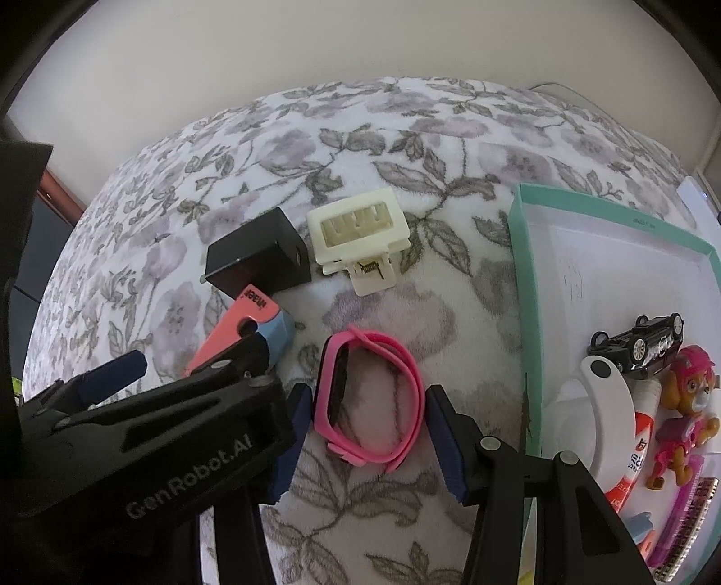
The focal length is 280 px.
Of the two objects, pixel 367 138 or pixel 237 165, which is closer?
pixel 367 138

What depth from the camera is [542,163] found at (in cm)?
16.7

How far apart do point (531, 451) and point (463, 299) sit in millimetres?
84

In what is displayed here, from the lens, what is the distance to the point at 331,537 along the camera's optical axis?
105mm

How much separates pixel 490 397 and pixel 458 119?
0.803 ft

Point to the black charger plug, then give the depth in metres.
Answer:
[259, 254], 0.129 metres

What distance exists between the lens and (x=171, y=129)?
0.390 metres

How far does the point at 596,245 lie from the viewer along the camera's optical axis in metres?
0.132

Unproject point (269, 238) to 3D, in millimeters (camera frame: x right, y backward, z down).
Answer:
(-48, -128, -39)

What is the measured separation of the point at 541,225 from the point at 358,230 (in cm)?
11.6

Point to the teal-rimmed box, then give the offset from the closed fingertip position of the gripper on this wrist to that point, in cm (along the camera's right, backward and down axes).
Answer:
[523, 288], offset (7.9, 0.6, -5.1)

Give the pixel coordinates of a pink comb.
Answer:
(673, 523)

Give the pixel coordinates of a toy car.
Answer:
(640, 347)

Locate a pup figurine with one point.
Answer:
(690, 387)

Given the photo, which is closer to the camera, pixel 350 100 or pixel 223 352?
pixel 223 352

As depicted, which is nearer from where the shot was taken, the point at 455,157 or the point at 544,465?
the point at 544,465

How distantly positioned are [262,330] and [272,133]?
25.0 centimetres

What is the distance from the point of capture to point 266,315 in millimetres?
135

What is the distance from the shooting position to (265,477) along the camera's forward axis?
0.066 m

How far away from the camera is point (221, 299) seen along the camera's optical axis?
0.171 metres

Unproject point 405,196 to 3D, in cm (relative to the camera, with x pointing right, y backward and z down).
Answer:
(2.7, -17.4, -8.2)

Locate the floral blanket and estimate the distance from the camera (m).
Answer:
[280, 149], 0.230 m

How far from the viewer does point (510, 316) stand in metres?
0.132
